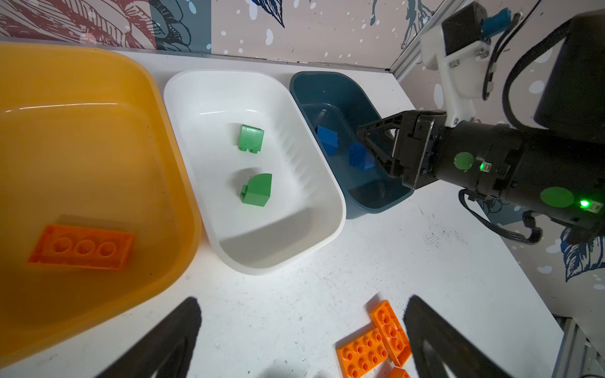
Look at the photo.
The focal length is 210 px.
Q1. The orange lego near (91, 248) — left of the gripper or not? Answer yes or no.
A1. Yes

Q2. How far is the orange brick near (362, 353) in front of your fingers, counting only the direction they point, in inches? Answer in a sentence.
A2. To be level with the orange brick near (362, 353), the gripper must still advance 3.2 in.

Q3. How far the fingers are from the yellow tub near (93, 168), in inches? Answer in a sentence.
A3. The distance from the fingertips to the yellow tub near (93, 168) is 10.5 in.

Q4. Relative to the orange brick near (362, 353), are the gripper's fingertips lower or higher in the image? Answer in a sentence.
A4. The gripper's fingertips are higher in the image.

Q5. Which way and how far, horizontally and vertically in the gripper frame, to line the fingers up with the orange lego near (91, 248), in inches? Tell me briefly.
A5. Shift 7.5 in to the left and 1.9 in down.

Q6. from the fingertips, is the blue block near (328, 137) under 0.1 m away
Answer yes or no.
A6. No

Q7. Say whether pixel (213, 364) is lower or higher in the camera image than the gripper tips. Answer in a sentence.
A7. Pixel (213, 364) is lower in the camera image.

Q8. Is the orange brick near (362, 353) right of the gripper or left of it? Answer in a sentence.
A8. Relative to my fingers, the orange brick near (362, 353) is on my right.

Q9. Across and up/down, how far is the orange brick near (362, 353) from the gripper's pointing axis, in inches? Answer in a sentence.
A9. The gripper should go 3.0 in to the right and 7.7 in down.

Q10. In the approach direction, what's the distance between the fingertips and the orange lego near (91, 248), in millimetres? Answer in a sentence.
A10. The fingertips would draw even with the orange lego near (91, 248) after a forward move of 89 mm.

